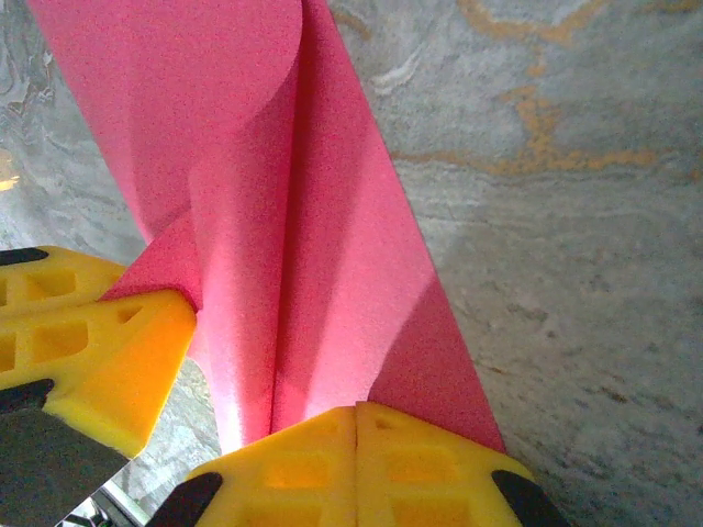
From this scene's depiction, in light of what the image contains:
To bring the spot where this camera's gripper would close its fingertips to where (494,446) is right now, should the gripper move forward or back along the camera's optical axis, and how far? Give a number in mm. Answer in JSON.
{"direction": "back", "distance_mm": 22}

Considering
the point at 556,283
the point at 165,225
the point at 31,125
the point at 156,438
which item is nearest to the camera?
the point at 556,283

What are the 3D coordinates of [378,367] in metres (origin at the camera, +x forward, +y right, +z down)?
(0.084, 0.005, 0.020)

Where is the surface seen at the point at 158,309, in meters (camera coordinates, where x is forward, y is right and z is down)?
(0.106, -0.048, 0.011)

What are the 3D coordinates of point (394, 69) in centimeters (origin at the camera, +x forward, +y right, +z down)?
(6.1, 0.6, -2.8)

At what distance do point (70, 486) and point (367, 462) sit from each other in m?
0.080

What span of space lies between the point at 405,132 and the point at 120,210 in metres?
0.121

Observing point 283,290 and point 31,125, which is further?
point 31,125

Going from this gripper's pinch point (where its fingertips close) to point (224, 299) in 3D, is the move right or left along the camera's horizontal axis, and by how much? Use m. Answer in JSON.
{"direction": "left", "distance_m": 0.029}

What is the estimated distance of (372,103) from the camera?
6.5 centimetres

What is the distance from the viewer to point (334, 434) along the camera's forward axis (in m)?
0.077

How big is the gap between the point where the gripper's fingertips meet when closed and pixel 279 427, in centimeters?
3.6

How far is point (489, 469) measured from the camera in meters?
0.064

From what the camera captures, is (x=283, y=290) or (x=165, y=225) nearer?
(x=283, y=290)

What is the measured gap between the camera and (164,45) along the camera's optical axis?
9.3cm

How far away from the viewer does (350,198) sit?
73 millimetres

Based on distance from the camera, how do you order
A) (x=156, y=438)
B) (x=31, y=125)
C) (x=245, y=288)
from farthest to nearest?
1. (x=156, y=438)
2. (x=31, y=125)
3. (x=245, y=288)

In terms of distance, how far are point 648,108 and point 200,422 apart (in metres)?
0.170

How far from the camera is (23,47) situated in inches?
6.06

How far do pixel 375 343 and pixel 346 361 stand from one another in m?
0.011

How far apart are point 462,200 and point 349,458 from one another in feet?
0.144

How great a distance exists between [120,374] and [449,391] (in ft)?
0.238

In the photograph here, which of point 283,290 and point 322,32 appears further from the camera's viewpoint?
point 283,290

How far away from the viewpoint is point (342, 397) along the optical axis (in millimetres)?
95

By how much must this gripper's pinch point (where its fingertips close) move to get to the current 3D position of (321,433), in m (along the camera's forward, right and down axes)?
(-0.016, -0.007, -0.005)

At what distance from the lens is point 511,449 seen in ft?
0.230

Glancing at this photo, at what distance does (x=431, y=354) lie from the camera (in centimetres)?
7.3
